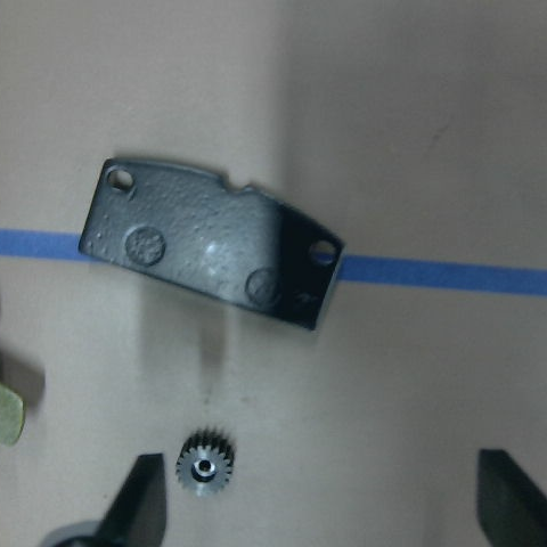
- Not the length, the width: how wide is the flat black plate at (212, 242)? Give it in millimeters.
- Maybe 40 mm.
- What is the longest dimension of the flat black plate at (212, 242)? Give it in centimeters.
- My estimate is 8.9 cm.
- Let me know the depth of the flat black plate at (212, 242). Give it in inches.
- Approximately 7.3 in.
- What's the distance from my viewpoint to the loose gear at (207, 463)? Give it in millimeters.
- The depth is 211 mm.
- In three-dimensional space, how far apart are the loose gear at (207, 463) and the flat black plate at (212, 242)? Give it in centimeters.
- Looks like 9.0 cm.
